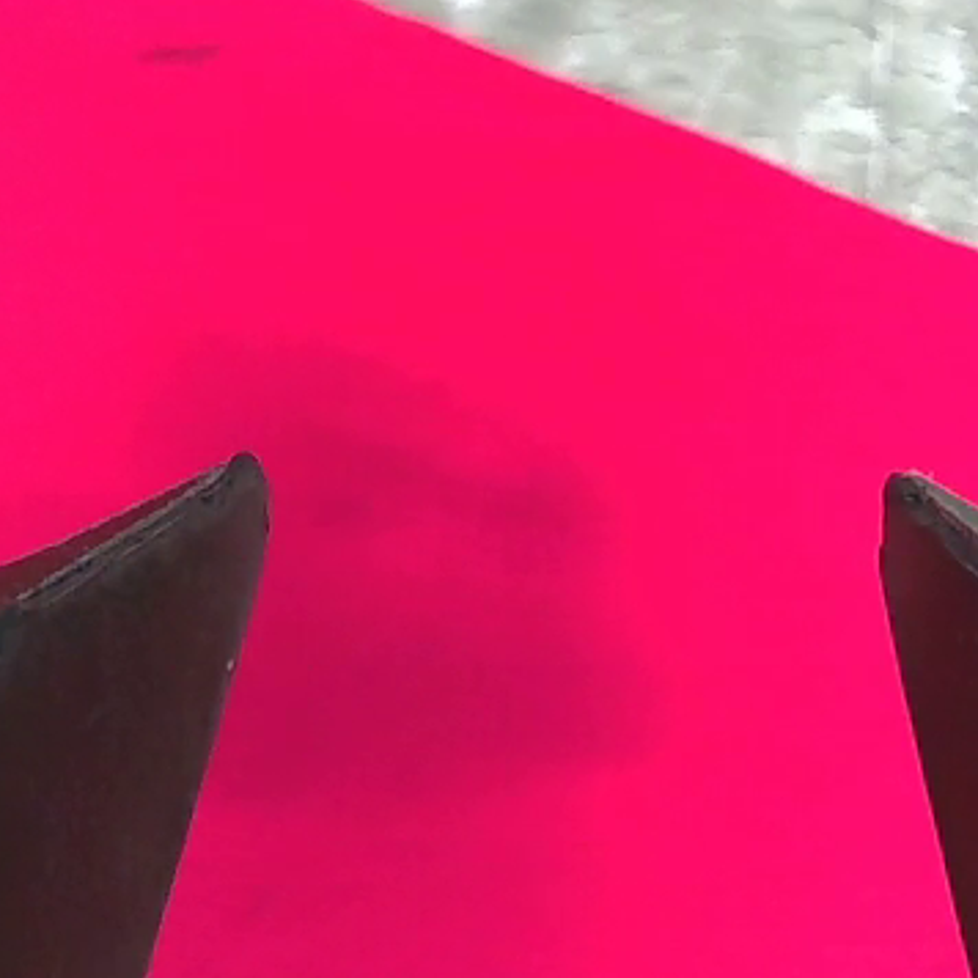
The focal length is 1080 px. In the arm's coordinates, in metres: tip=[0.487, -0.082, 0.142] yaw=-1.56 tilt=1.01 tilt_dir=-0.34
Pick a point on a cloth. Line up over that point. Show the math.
Cloth: at (111, 207)
Where the gripper would land: (346, 452)
Error right in the image ≈ -0.053 m
Error up in the image ≈ 0.054 m
Image right, in the arm's axes = (cos(yaw), sin(yaw)) = (cos(-1.56), sin(-1.56)) = (0.011, -1.000)
Image up, in the arm's axes = (-sin(yaw), cos(yaw)) = (1.000, 0.011)
Move = error right · image right + error up · image up = -0.053 · (0.011, -1.000) + 0.054 · (1.000, 0.011) = (0.053, 0.054) m
New position = tip + move = (0.487, -0.082) + (0.053, 0.054) = (0.540, -0.028) m
Length of the move = √(0.053² + 0.054²) = 0.076 m
Lined up already (within 0.02 m)? 0.076 ≥ 0.02, so no
